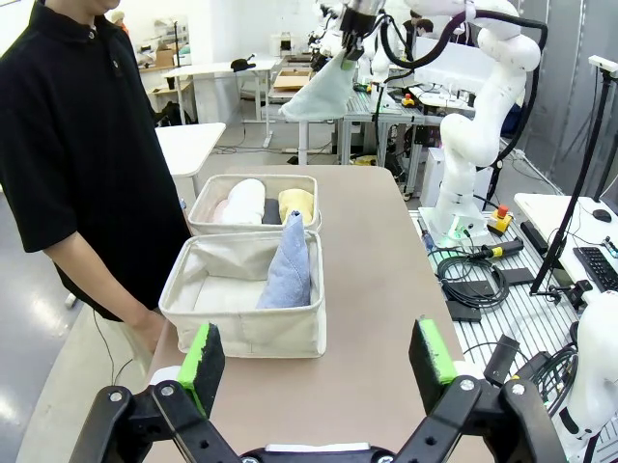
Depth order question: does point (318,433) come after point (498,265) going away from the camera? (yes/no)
No.
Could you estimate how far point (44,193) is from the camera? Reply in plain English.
Point (44,193) sits 44.9 cm from the camera.
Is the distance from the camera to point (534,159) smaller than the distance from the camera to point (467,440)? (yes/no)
No.
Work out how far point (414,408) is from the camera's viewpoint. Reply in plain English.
The camera is separated from point (414,408) by 52.6 cm.
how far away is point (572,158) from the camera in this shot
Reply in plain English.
The z-distance from the camera to point (572,158) is 293.9 cm.
